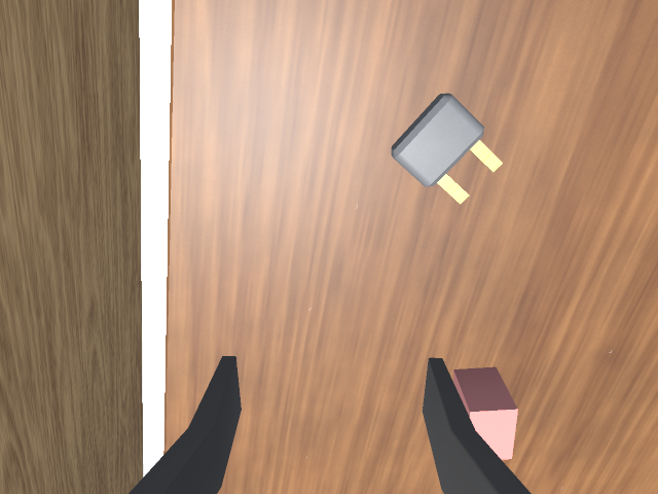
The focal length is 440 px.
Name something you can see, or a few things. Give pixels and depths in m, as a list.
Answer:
- block (488,407): 0.251 m
- charger (442,144): 0.209 m

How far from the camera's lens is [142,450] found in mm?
1354

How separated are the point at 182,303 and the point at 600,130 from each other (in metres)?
0.244

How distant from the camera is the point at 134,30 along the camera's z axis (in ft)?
2.838

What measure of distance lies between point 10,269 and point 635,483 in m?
0.728

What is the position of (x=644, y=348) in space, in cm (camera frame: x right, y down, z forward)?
(19.6, 6.3, 27.5)

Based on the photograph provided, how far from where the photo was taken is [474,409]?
25.0 cm

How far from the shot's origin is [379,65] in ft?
0.686

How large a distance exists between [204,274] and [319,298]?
0.223 ft

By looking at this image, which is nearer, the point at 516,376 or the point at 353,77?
the point at 353,77

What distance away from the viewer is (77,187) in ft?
2.439

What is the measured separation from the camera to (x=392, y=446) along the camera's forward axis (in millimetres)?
309

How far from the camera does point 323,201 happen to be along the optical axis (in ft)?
0.776

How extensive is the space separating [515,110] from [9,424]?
2.574 ft

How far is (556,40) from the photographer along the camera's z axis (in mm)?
205

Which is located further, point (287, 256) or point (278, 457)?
point (278, 457)

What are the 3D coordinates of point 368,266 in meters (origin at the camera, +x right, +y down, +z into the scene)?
(0.023, 0.011, 0.252)

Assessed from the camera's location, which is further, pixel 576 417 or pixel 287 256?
pixel 576 417
